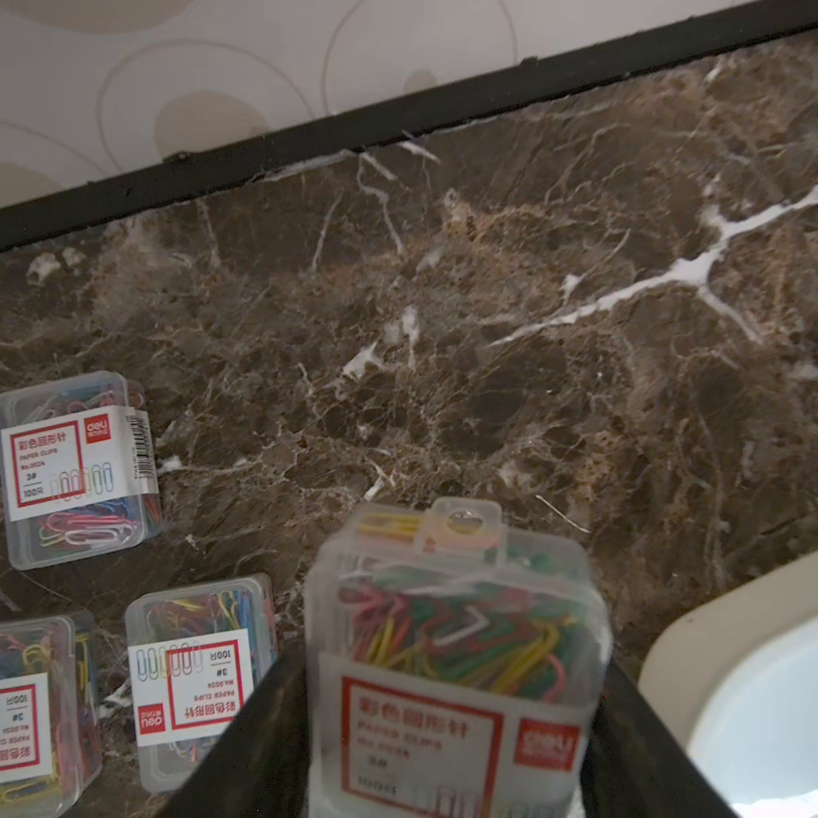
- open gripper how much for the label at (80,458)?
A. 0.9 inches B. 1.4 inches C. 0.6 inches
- B
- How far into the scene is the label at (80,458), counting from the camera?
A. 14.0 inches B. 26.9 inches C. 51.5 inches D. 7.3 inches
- D
